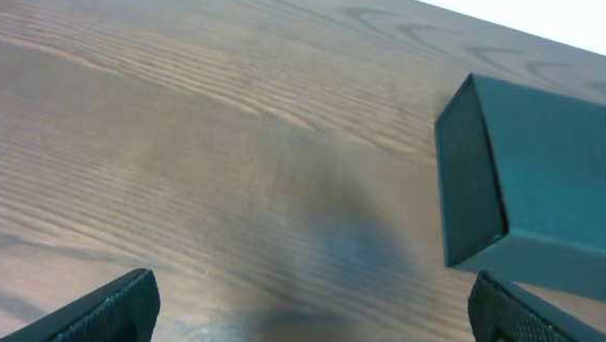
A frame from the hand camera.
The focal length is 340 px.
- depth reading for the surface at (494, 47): 0.525 meters
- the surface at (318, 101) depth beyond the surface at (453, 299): 0.107 meters
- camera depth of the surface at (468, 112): 0.329 meters
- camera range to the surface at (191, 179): 0.318 meters
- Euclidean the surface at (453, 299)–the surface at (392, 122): 0.200 meters
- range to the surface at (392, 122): 0.398 meters
